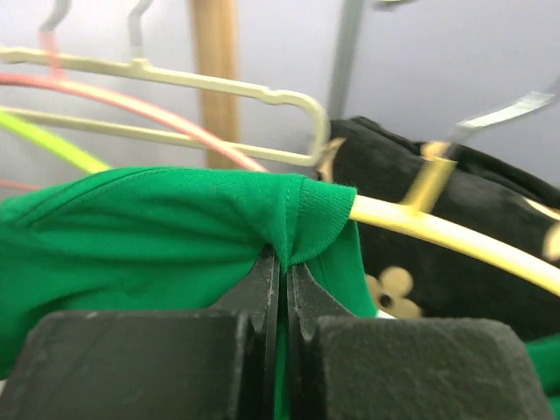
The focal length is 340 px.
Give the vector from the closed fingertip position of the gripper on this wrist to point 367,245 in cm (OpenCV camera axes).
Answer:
(13.0, 3.2, 39.1)

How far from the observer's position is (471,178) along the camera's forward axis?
1.731ft

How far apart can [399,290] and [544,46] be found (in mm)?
422

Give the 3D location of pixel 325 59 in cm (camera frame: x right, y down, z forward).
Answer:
(8.3, -32.0, 71.0)

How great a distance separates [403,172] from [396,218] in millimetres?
467

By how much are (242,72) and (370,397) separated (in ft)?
2.043

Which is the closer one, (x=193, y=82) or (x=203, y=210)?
(x=203, y=210)

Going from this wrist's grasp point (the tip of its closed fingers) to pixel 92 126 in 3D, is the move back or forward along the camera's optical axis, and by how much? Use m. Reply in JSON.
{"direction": "forward", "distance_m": 0.180}

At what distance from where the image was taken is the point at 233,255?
13.3 centimetres

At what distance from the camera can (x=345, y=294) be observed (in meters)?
0.135

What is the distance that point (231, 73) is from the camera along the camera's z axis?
36.3 centimetres

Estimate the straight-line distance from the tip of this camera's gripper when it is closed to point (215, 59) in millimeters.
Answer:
281

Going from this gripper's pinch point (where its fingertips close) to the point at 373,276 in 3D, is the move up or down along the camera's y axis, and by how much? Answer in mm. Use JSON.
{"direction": "down", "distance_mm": 81}

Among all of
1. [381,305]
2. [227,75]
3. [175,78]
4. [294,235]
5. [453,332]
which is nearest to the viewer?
[453,332]

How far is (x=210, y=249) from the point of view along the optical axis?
133 mm

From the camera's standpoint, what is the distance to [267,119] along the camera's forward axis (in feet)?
2.249

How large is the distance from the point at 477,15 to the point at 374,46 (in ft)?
0.634

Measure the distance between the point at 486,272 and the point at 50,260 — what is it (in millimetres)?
479

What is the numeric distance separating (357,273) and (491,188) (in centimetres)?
47.2

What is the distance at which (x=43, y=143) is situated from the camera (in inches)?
7.73

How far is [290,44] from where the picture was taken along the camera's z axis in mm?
632

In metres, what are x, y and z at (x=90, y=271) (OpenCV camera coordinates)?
(-0.079, 0.024, 0.138)

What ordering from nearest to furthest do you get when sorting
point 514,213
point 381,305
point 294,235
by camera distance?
point 294,235 < point 514,213 < point 381,305

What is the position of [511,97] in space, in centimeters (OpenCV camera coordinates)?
(37.2, -19.0, 55.4)

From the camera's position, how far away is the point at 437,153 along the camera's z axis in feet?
1.887

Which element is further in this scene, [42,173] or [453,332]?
[42,173]

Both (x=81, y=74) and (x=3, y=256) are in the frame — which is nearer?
(x=3, y=256)
